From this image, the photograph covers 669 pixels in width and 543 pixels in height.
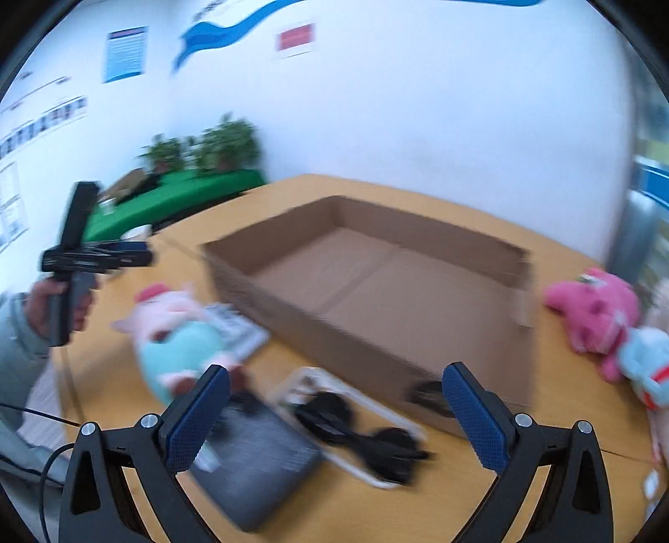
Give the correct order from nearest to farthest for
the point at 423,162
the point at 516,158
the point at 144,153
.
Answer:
the point at 516,158 → the point at 423,162 → the point at 144,153

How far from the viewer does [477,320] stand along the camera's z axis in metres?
0.355

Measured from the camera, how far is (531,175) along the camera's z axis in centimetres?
63.4

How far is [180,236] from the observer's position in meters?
0.627

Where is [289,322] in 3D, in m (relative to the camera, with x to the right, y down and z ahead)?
(-0.050, 0.037, 0.281)

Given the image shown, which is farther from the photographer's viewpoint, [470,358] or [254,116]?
[254,116]

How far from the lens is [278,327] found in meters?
0.306

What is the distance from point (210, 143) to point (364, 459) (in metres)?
1.473

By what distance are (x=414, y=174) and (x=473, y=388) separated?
38.77 inches

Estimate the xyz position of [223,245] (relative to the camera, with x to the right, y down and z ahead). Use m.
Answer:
(-0.170, -0.067, 0.360)

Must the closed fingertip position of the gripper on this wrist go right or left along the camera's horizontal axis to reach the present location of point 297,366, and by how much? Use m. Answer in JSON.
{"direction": "left", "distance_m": 0.047}

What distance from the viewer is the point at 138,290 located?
0.420 m

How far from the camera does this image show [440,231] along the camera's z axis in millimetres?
461

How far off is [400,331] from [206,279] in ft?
1.194

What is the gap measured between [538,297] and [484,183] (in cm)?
54.0

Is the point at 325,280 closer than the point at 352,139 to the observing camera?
Yes

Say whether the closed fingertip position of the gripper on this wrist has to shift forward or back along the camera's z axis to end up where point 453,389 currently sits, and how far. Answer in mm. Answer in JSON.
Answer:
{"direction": "back", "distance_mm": 26}

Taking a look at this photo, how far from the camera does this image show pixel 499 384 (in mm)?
255

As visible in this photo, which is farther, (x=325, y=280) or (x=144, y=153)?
(x=144, y=153)

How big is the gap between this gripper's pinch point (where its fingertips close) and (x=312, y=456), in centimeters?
10.9

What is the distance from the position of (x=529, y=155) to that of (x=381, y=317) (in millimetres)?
819

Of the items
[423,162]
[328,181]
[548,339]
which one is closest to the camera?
[548,339]

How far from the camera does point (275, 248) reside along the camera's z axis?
43.8 centimetres

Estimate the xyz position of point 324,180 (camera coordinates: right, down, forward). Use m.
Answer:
(-0.048, -0.502, 1.108)

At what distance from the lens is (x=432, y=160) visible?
831 mm

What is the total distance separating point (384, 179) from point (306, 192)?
1.083ft

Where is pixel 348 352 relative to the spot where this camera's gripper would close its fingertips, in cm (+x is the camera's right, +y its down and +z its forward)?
(1.2, 2.6, 11.7)
